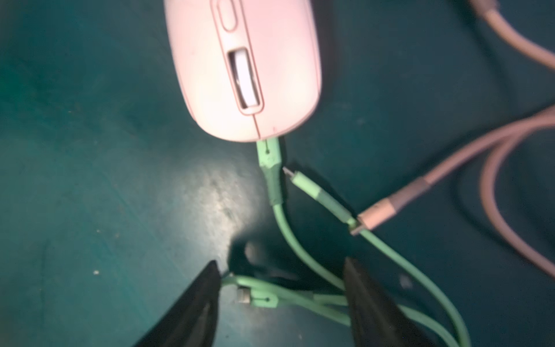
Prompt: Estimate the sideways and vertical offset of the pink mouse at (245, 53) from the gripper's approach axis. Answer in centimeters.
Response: You'd move 1.3 cm left and 8.9 cm up.

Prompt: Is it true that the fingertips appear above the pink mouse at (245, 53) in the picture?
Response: No.

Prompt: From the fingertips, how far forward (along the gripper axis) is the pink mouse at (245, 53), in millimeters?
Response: About 20 mm along the axis.

